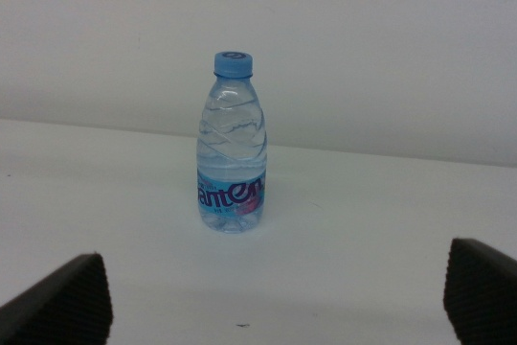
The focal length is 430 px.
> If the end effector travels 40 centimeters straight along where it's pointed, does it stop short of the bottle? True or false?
False
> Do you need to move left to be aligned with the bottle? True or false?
True
